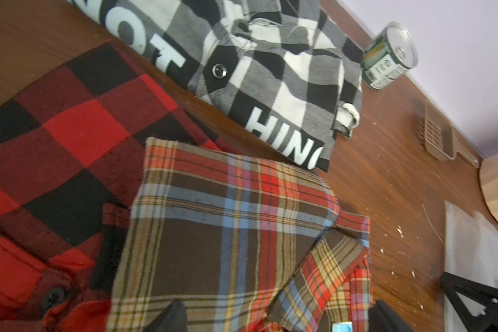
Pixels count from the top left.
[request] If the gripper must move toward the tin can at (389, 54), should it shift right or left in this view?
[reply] right
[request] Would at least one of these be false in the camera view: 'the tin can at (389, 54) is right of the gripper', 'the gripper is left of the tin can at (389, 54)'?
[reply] no
